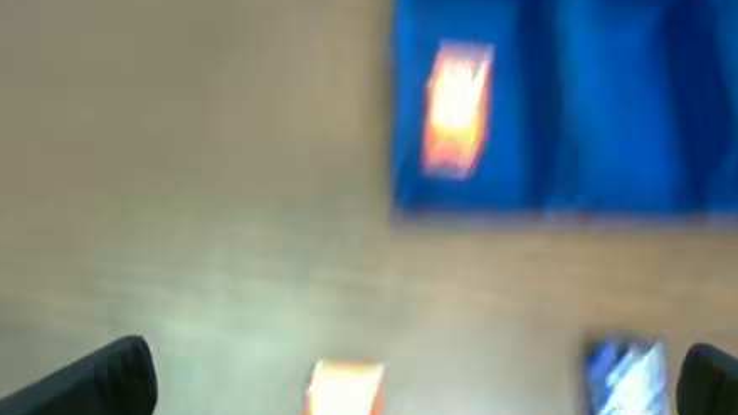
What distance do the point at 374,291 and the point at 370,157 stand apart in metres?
0.09

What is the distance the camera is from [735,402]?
0.07 m

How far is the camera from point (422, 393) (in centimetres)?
32.2

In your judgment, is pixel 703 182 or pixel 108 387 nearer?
pixel 108 387

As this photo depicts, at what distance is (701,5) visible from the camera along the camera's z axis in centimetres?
32.1

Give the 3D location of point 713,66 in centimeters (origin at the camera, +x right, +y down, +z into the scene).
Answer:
(20.5, -8.4, 30.4)

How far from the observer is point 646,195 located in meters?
0.35

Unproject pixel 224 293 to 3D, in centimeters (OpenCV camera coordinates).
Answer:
(-8.5, 5.0, 33.4)

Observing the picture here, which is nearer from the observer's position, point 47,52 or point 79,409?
point 79,409

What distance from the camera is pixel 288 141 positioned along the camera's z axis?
1.182 ft

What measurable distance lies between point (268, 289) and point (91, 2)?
0.24 metres

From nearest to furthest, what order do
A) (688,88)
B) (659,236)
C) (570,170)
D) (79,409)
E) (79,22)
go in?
1. (79,409)
2. (570,170)
3. (688,88)
4. (659,236)
5. (79,22)

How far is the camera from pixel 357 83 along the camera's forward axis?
14.71 inches

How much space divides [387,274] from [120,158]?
0.603 feet

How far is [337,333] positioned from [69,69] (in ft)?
0.81

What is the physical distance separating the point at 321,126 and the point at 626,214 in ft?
0.69

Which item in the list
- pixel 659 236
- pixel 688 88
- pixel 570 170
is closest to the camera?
pixel 570 170

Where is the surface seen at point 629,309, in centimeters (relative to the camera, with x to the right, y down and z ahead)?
(16.5, 6.5, 33.8)

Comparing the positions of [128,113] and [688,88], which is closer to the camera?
[688,88]

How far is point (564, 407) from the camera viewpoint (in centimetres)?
32.2

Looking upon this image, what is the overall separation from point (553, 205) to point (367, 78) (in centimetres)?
15.5

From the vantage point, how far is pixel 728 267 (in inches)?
13.67

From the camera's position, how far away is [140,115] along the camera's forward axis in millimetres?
362
